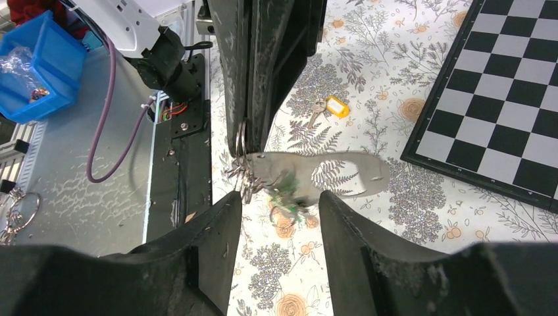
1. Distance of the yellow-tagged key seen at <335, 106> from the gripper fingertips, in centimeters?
About 33.4 centimeters from the yellow-tagged key seen at <335, 106>.
